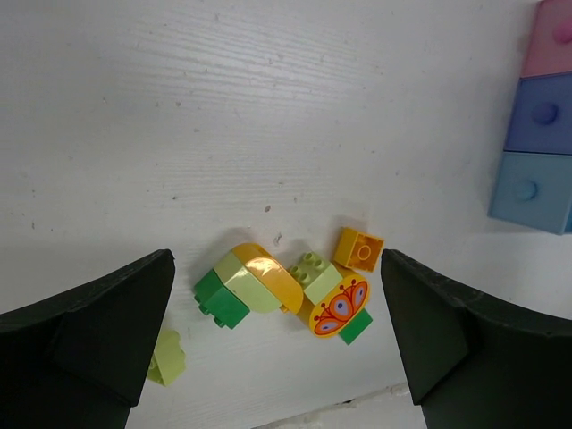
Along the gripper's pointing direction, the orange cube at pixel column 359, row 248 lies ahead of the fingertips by 87 millimeters.
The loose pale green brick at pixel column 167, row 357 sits 137 millimeters from the gripper's fingertips.
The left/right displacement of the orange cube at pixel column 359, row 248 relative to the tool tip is 66 millimeters right.
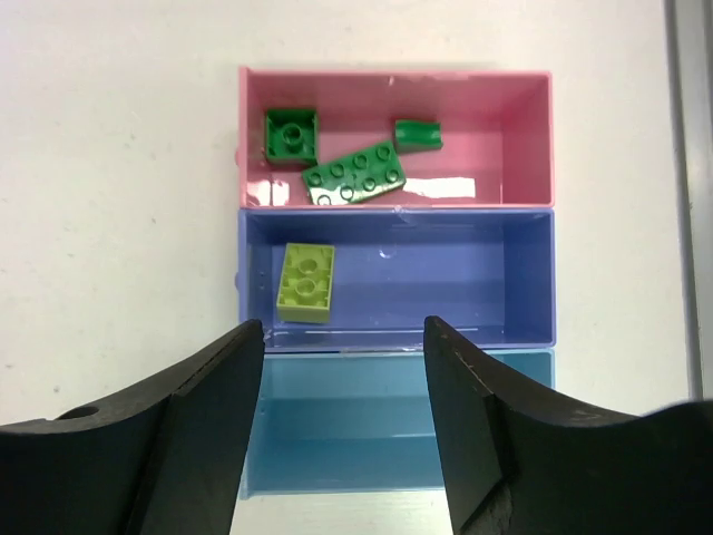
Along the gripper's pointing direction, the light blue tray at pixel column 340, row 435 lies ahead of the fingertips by 24 millimeters.
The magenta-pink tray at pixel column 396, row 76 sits 152 millimeters from the gripper's fingertips.
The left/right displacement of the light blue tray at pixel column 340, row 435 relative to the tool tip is 7 millimeters left.
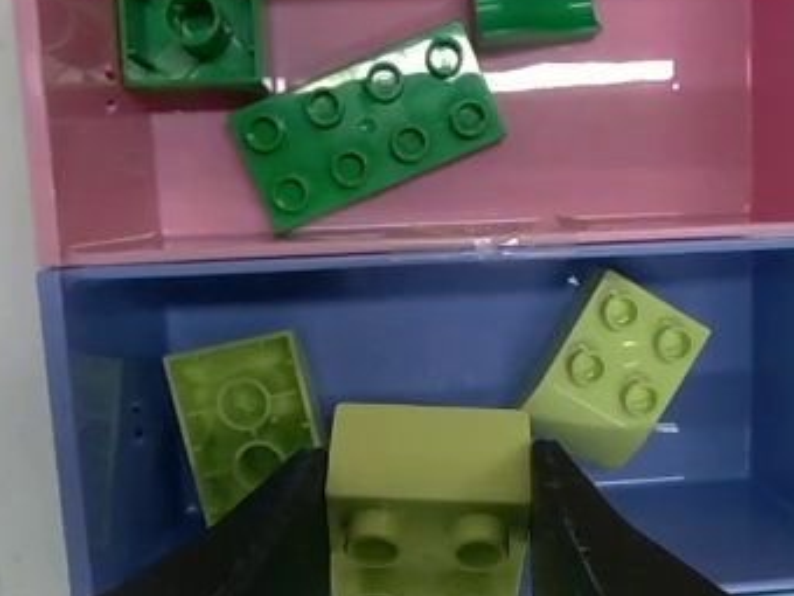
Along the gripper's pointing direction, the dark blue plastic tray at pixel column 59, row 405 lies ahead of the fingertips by 20 millimeters.
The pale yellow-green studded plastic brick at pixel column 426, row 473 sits 8 millimeters from the gripper's fingertips.
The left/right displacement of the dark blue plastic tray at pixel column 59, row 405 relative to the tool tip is 70 millimeters left.
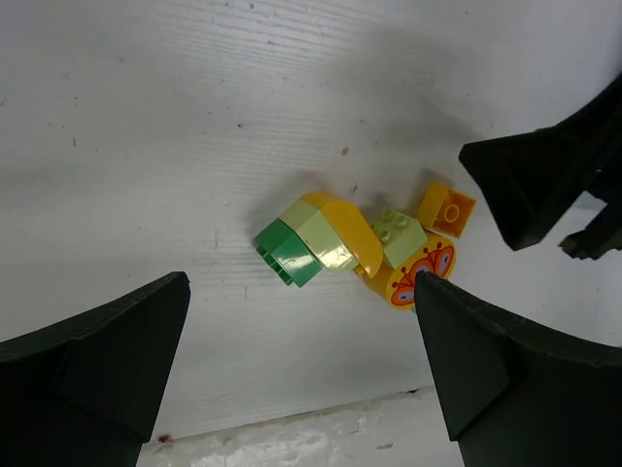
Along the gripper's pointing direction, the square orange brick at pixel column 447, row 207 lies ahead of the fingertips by 107 millimeters.
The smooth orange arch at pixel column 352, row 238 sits 91 millimeters from the gripper's fingertips.
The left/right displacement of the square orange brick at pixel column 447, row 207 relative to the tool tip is 102 millimeters right.
